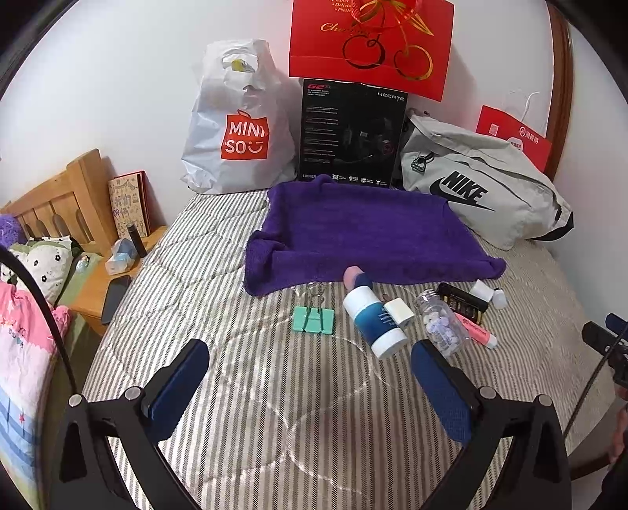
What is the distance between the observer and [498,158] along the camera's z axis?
1.123 ft

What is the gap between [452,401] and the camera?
6.7 cm

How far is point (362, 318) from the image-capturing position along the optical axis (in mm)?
233

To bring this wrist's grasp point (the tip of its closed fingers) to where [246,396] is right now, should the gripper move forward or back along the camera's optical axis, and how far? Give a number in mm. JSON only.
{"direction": "forward", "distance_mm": 65}

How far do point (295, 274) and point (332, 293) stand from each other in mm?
50

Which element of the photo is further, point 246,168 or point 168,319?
point 246,168

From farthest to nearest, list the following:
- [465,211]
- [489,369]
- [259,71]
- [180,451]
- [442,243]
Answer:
1. [465,211]
2. [442,243]
3. [259,71]
4. [489,369]
5. [180,451]

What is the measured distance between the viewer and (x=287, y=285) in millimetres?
294

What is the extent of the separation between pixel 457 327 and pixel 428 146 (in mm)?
396

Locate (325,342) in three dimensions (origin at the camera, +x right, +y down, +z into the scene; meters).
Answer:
(0.015, 0.072, 0.241)

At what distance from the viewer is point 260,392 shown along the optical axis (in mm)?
200

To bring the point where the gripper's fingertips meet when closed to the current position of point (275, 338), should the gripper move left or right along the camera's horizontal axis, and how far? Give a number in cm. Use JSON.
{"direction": "left", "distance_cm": 3.6}

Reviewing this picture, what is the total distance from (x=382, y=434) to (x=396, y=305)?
0.135 metres

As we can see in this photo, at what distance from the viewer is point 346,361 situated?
0.226m

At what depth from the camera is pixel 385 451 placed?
0.525ft

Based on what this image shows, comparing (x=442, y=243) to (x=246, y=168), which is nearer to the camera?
(x=442, y=243)

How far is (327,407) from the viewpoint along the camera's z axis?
0.630ft

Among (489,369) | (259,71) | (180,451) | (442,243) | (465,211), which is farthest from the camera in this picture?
(465,211)

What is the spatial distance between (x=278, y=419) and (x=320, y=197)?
0.366 metres

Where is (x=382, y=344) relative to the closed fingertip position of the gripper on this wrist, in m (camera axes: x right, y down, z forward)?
(0.067, 0.032, 0.081)

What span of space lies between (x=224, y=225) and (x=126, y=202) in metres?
0.506

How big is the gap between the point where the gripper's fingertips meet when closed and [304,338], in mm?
119

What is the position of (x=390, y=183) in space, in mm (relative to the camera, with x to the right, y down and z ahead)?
(197, -220, 543)

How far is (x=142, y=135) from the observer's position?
1.591ft

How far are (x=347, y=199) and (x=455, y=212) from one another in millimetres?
230

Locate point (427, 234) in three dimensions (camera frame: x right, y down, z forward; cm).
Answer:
(20.4, -6.7, 38.5)

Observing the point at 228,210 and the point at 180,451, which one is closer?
the point at 180,451
